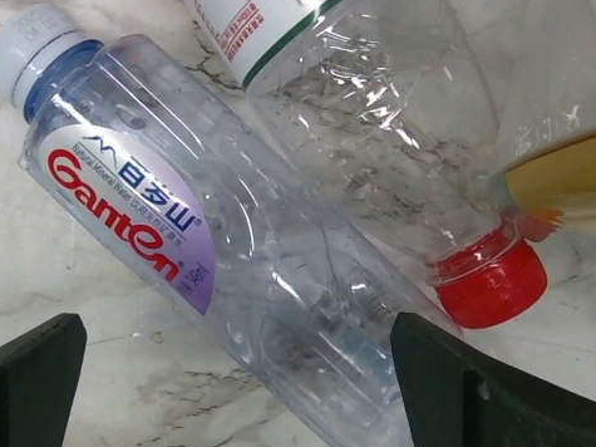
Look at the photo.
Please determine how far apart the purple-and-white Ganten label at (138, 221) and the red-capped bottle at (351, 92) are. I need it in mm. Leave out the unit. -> 95
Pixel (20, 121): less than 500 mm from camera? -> yes
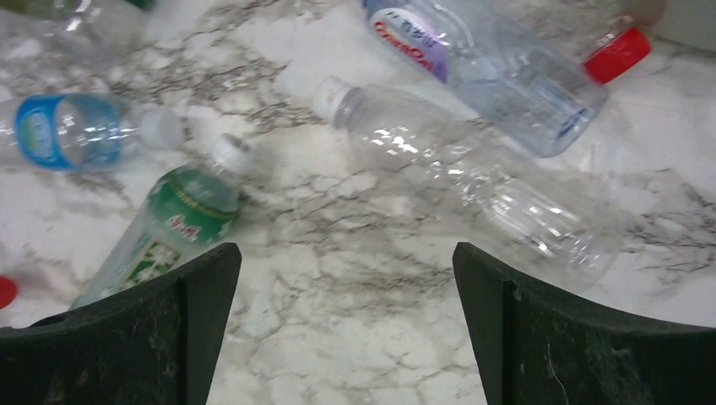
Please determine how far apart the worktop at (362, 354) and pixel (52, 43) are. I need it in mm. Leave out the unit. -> 404
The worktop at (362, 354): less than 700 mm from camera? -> yes
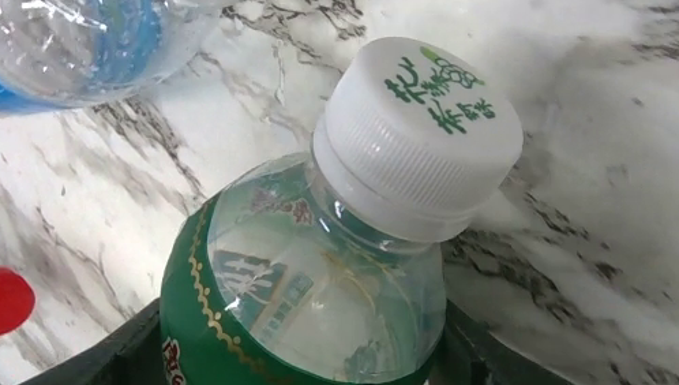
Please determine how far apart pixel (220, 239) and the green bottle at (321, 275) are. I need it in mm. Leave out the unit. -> 21
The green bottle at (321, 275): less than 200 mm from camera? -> yes
